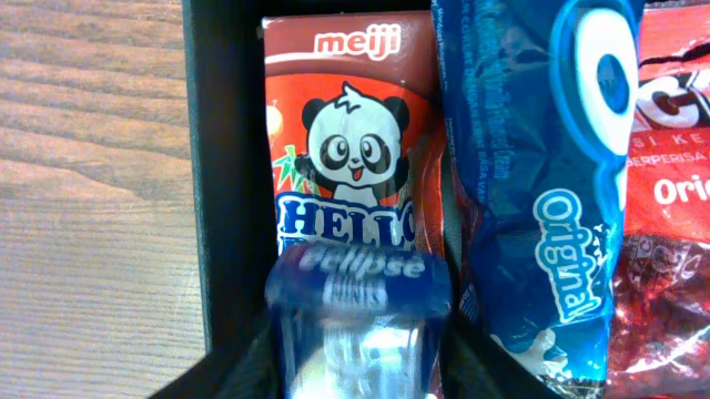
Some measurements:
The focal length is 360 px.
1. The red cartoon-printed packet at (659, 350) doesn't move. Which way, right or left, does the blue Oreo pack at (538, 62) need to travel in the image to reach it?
right
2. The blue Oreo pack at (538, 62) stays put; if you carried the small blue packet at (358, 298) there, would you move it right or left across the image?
right
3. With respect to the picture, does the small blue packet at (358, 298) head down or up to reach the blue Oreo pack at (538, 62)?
up
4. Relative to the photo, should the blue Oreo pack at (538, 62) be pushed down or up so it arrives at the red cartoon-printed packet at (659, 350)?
down
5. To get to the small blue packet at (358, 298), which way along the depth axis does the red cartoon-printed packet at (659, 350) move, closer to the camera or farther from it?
closer
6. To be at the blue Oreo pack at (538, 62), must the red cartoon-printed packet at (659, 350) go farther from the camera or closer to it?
closer
